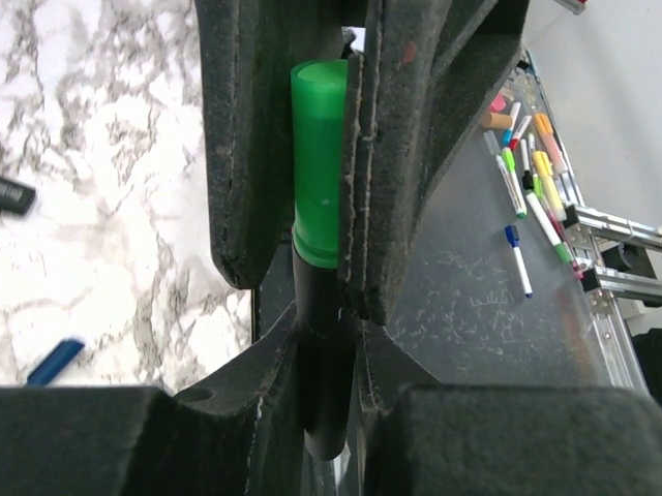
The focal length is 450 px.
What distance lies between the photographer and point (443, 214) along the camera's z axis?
57.1 centimetres

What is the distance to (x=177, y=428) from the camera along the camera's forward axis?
0.042 metres

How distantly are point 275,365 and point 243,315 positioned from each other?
0.312 m

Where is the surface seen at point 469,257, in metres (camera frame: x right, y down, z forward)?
(0.176, 0.013, 0.560)

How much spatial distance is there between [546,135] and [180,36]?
0.607 m

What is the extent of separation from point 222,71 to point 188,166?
386 mm

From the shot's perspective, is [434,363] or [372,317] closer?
[372,317]

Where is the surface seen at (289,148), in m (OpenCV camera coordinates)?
(-0.007, -0.018, 0.081)

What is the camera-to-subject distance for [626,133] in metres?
2.173

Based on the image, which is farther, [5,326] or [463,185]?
[463,185]

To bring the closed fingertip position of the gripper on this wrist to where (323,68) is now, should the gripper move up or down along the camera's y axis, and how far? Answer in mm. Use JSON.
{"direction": "up", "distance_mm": 51}

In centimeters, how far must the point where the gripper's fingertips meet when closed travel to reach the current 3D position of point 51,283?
27.6

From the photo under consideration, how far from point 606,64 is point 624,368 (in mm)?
2286

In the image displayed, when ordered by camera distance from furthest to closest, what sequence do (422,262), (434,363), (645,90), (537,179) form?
(645,90) > (537,179) > (422,262) > (434,363)

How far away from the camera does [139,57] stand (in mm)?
453

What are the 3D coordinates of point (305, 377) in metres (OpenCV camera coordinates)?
(-0.006, 0.032, 0.112)

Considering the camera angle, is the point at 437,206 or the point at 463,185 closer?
the point at 437,206

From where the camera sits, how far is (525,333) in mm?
555

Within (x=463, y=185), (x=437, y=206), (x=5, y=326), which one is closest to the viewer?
(x=5, y=326)

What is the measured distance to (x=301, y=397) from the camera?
4.33 inches

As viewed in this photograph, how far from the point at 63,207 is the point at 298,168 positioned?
13.64 inches

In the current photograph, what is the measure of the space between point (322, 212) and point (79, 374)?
30.8 centimetres

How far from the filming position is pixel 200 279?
1.275ft

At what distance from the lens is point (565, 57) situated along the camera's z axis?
2548mm

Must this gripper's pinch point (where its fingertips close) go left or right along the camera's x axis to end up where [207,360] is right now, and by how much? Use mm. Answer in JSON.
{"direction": "left", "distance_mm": 99}

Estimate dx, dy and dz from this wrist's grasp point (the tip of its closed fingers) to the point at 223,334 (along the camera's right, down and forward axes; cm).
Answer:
(-9.0, 5.2, 23.0)

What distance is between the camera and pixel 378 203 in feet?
0.216
